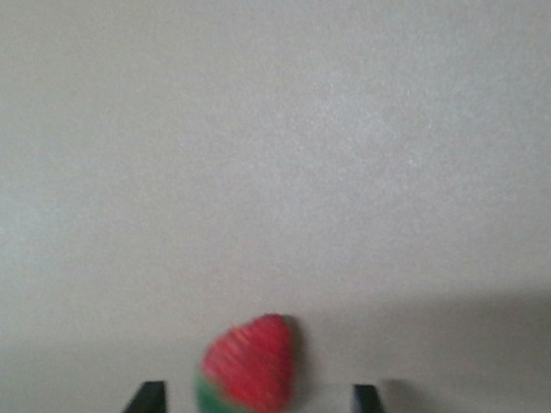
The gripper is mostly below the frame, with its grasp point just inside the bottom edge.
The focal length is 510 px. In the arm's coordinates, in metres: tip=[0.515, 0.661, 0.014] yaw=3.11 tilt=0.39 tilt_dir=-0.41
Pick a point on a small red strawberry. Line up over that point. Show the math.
Small red strawberry: pixel (246, 369)
Spot straight below the gripper: (272, 399)
Offset right in the image: about -0.008 m
Offset up in the image: about 0.011 m
Image right, in the arm's axes = (cos(yaw), sin(yaw)) = (cos(3.11), sin(3.11)) = (-1.000, 0.032)
Image up, in the arm's axes = (-sin(yaw), cos(yaw)) = (-0.032, -1.000)
Move = offset right * image right + offset up * image up = -0.008 * (-1.000, 0.032) + 0.011 * (-0.032, -1.000) = (0.008, -0.011) m
Target = tip + move = (0.515, 0.661) + (0.008, -0.011) = (0.523, 0.650) m
Length of the move = sqrt(0.008^2 + (-0.011)^2) = 0.014 m
Lined up before the move (within 0.02 m)? 0.014 < 0.02, so yes
